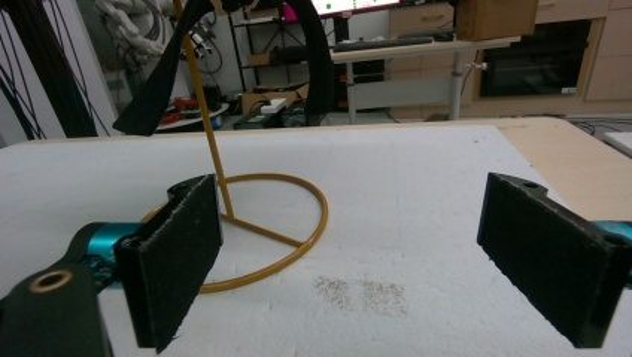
(1) What is the Euclidean distance between the spot at (21, 258) and the spot at (464, 183)? [m] Digits only.
Solution: 0.36
(2) Which would the camera see as farther away: the spot at (468, 106) or the spot at (266, 125)?
Solution: spot at (468, 106)
(3) What's the z-distance of the spot at (330, 140) from the camera? [m] Digits only.
Solution: 0.42
(4) Tell me which of the spot at (258, 92) and the spot at (21, 258) sits nearer to the lens.
Solution: spot at (21, 258)
(5) Would you say the spot at (464, 183) sits under 0.47 m away from the camera? Reply YES or NO.
Solution: YES
(6) If I'm looking through this camera, how far away is the spot at (416, 67)? [m] Digits only.
Solution: 2.43
(7) Q: distance between the spot at (468, 106) and the spot at (258, 92)? [m] Digits only.
Solution: 1.72
